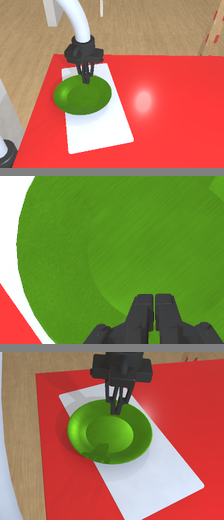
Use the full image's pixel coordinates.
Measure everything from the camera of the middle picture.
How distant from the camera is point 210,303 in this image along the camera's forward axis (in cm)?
20.8

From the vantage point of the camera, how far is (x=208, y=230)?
194mm

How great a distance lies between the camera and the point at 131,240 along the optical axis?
20.6cm

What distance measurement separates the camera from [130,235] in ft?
0.674

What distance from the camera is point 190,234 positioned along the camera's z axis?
0.646 ft

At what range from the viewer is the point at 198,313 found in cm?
21.1

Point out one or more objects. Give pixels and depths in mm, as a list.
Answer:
- plate (166, 230): 199 mm
